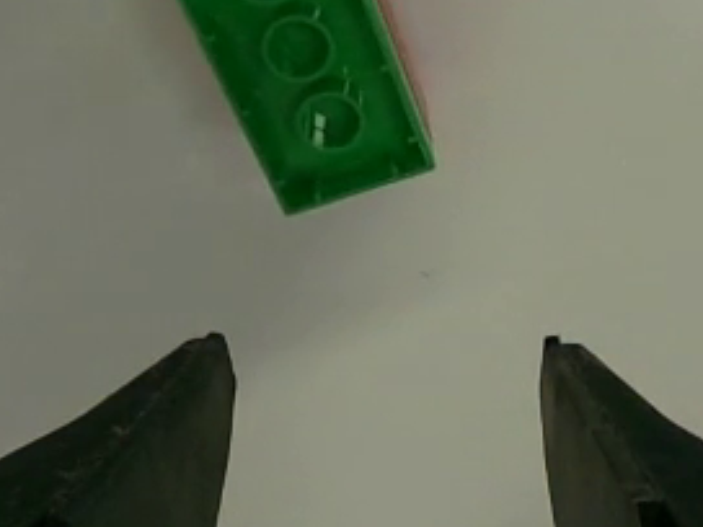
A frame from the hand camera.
If I'm looking through this camera, how far away is the spot at pixel (89, 120)?
22.6 centimetres.
If I'm looking through this camera, how far away is the spot at pixel (314, 1)?
18.1 centimetres.
If I'm looking through this camera, how far away is the spot at pixel (257, 414)?
27.8 centimetres.
If I'm looking through this camera, how far away is the spot at pixel (65, 91)?
22.1 centimetres.
If I'm looking through this camera, how far away is the spot at pixel (158, 427)?
11.5 centimetres.
If I'm looking through this camera, how far away is the spot at pixel (363, 187)?
19.7 centimetres.
Checking: how far is the spot at pixel (678, 326) from my camera right now?
26.0 centimetres.
